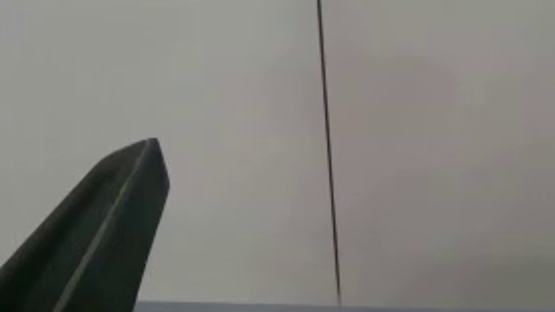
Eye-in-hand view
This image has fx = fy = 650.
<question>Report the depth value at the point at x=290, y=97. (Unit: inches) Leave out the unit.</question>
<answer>21.7</answer>
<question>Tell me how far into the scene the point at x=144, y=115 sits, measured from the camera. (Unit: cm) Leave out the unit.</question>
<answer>58.0</answer>
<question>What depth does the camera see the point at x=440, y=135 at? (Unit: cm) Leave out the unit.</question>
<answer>56.0</answer>
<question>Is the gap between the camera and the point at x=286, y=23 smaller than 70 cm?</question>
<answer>yes</answer>
